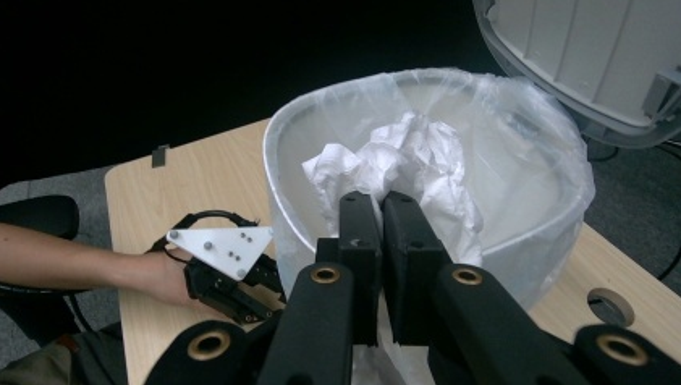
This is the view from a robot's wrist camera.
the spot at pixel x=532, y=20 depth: 24.3 centimetres
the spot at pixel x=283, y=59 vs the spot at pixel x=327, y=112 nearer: the spot at pixel x=327, y=112
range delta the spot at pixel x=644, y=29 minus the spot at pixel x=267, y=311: -18.0 centimetres
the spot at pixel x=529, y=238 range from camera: 19.1 centimetres
